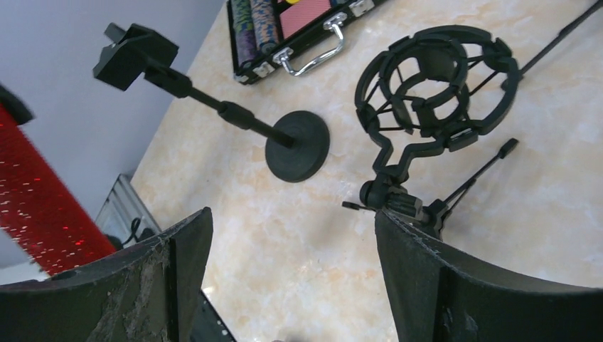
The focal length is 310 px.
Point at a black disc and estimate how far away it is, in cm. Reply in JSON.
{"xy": [296, 162], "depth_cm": 44.3}
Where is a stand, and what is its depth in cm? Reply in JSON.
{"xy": [141, 53], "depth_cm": 24.1}
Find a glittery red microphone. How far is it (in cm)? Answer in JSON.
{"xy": [47, 222], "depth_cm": 18.1}
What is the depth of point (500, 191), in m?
0.31
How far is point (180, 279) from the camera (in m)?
0.11
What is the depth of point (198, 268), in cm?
12.7
